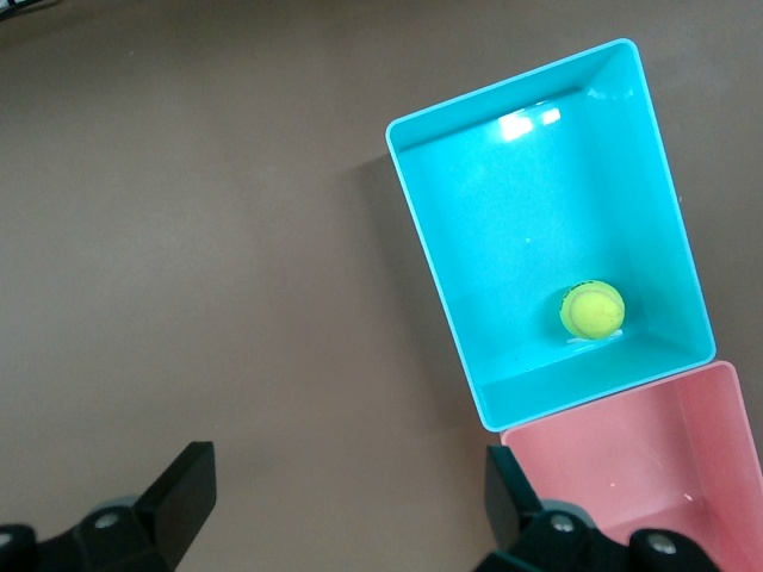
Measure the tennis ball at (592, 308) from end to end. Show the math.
True span ≈ 6.4 cm
Opposite edges: (592, 280), (592, 339)
Apparent span = 339 - 280 = 59 px
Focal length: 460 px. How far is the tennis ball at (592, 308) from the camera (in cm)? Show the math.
Depth = focal length · true span / apparent span = 460 · 6.4 / 59 = 49.9 cm
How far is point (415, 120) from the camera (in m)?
0.430
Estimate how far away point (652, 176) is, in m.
0.452
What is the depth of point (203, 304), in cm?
55.0
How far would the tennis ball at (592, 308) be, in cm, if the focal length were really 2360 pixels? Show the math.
Depth = focal length · true span / apparent span = 2360 · 6.4 / 59 = 256.0 cm
